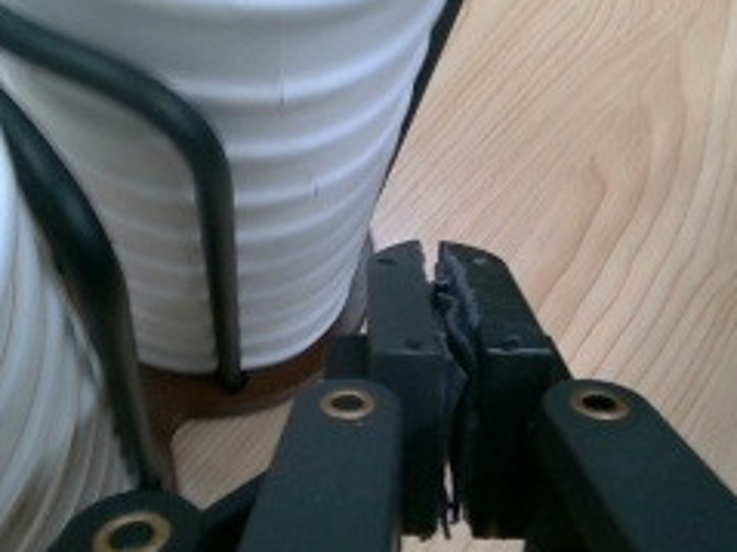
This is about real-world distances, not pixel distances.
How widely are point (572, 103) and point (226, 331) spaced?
21.6 centimetres

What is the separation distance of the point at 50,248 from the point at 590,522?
74 mm

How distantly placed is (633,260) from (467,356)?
0.674 ft

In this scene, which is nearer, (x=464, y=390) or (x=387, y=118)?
(x=464, y=390)

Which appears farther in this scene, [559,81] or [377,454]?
[559,81]

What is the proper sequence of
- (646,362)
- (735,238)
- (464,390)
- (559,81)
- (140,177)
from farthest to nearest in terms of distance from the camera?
1. (559,81)
2. (735,238)
3. (646,362)
4. (140,177)
5. (464,390)

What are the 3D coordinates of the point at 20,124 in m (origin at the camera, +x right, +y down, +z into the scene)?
(-0.045, -0.020, 0.087)

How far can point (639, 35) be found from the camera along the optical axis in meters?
0.348

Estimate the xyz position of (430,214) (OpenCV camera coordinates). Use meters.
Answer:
(0.024, -0.024, 0.260)

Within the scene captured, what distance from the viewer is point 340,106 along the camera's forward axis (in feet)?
0.393

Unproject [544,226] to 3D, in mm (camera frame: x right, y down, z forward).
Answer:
(70, -20, 268)

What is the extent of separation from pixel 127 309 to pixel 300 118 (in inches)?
1.69

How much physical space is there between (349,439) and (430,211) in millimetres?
200

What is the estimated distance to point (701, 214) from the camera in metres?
0.289

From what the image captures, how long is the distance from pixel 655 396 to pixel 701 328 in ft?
0.132

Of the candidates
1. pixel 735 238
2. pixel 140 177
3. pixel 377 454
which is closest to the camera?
pixel 377 454

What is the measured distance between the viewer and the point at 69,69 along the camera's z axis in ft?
0.320

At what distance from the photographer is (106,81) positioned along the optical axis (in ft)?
0.321

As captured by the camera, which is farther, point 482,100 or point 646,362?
point 482,100

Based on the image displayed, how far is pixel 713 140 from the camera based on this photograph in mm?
315

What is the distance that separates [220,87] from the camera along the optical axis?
0.345 ft

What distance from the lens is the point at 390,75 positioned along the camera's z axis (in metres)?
0.125

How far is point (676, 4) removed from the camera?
369 millimetres
